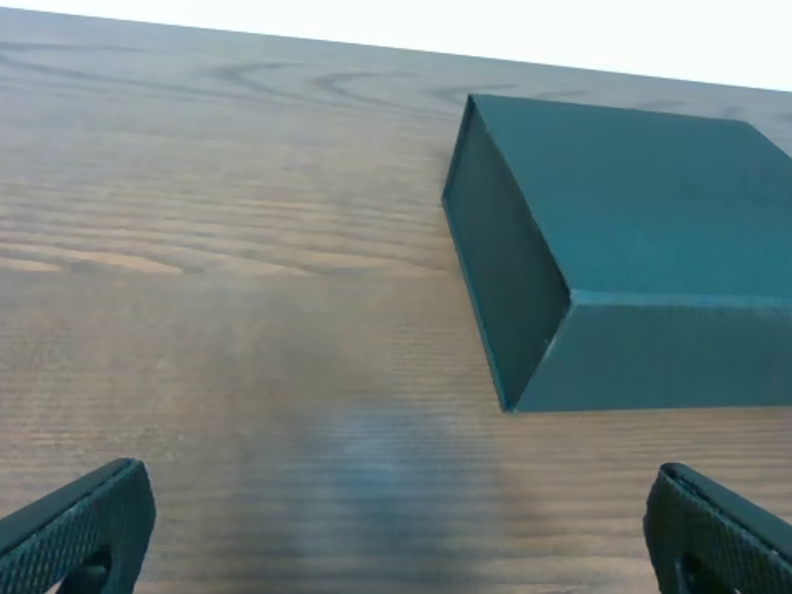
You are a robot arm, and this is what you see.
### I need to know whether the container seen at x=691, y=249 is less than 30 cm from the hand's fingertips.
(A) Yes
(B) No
(A) Yes

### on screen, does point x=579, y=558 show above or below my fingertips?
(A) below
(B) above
(A) below

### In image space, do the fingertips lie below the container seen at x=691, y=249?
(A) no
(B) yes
(B) yes

